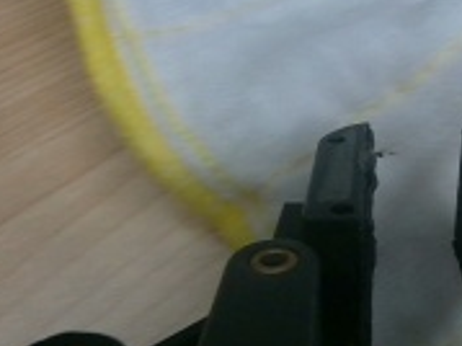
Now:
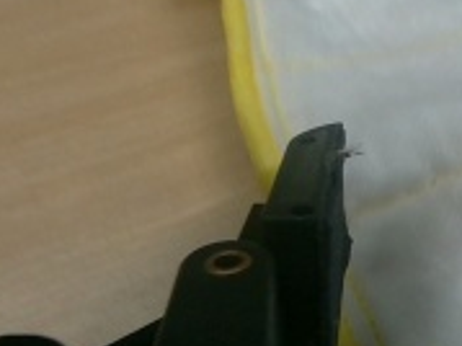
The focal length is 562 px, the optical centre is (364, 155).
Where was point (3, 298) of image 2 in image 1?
out of view
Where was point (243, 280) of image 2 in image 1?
on the gripper
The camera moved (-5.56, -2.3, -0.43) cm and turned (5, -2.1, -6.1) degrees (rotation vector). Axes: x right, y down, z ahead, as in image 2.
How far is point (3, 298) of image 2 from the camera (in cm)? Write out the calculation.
In image 1: out of view, so can't triangulate
Depth by eye ≈ 12.1 cm
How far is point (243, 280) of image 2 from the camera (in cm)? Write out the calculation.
In image 1: it moves with the camera, so can't triangulate
Depth by eye ≈ 6.9 cm
